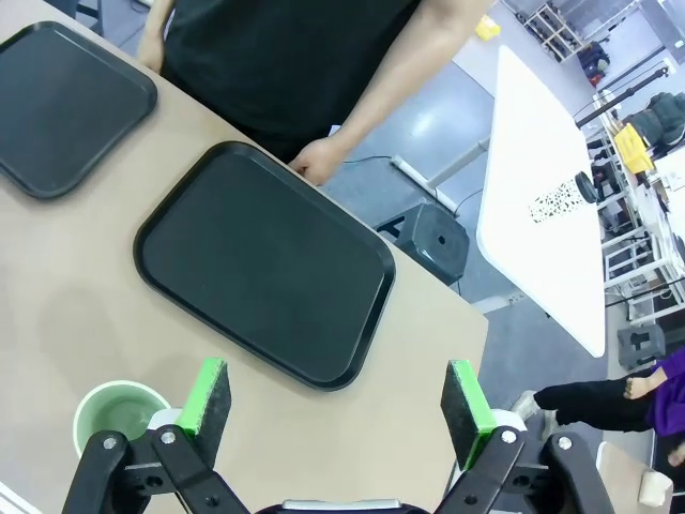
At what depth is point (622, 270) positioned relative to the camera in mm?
2439

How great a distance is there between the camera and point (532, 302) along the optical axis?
215.0cm

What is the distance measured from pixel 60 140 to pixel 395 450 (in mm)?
655

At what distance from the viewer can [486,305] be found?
43.39 inches

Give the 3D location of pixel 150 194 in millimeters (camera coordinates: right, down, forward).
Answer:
(-258, -96, 468)

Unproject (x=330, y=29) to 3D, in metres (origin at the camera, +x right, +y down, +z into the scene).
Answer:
(-0.019, -0.325, 0.463)

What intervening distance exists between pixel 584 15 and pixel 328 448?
17.772 ft

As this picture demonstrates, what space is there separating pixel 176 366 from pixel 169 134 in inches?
12.95

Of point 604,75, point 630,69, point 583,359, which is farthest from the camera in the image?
point 604,75

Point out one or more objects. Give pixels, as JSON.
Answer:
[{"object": "tumbler", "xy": [116, 419]}]

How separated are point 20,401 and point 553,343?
2509 millimetres

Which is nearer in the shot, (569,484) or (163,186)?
(569,484)

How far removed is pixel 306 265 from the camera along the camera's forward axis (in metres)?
0.542

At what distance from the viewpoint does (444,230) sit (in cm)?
140.0

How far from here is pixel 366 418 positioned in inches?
20.39

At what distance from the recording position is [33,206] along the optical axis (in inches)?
14.86

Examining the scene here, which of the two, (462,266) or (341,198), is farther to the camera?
(341,198)

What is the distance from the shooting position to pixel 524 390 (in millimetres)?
1879
